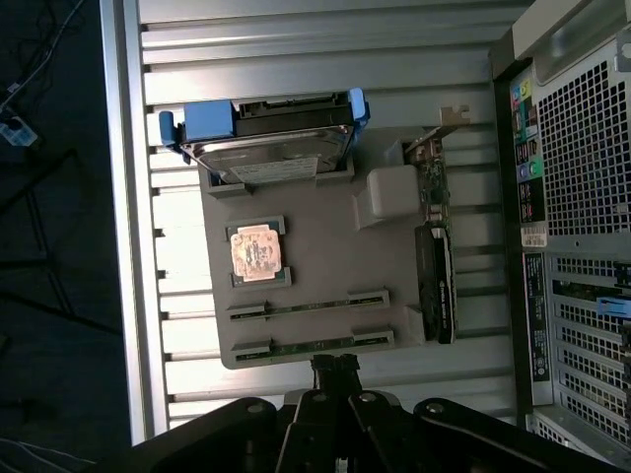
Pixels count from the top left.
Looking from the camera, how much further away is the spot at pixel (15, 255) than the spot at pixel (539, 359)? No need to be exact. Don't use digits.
Eighty-four centimetres
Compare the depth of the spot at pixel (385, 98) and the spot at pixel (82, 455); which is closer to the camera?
The spot at pixel (385, 98)
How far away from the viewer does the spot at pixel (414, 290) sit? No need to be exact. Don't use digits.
Thirty-six centimetres
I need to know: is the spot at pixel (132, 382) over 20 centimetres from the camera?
Yep
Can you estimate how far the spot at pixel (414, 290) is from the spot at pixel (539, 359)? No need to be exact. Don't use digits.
Thirteen centimetres
